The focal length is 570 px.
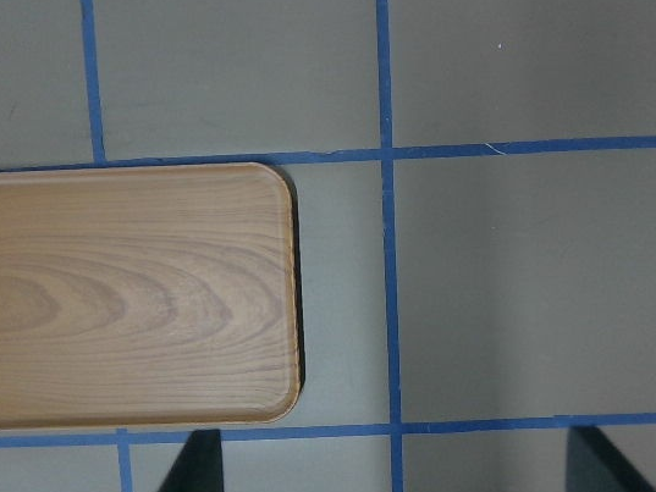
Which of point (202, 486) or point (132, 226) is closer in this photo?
point (202, 486)

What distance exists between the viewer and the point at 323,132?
0.477 meters

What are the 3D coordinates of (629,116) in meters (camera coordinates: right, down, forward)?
(0.252, -0.108, 0.464)

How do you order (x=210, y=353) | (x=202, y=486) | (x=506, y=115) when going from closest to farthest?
1. (x=202, y=486)
2. (x=506, y=115)
3. (x=210, y=353)

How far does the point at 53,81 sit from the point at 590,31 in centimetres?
45.0

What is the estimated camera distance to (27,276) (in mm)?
499

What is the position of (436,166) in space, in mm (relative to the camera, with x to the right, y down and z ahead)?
(92, -67, 475)

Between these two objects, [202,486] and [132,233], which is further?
[132,233]

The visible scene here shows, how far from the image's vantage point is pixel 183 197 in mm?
486

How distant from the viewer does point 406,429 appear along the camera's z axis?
501 millimetres

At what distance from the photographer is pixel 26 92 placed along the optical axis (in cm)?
48.4

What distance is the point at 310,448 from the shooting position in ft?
1.661

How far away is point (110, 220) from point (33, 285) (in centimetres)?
8.9

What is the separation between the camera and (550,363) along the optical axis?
489 millimetres

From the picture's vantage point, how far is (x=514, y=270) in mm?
482

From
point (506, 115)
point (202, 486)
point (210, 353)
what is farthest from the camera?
point (210, 353)

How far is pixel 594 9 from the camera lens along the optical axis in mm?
456

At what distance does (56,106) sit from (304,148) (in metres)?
0.212

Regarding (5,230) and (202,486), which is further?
(5,230)

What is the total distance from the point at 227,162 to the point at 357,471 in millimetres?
295

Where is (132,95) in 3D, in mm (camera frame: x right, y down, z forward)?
(-164, -126, 481)

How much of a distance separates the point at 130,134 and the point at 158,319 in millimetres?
160

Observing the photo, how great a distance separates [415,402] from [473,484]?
0.091 meters
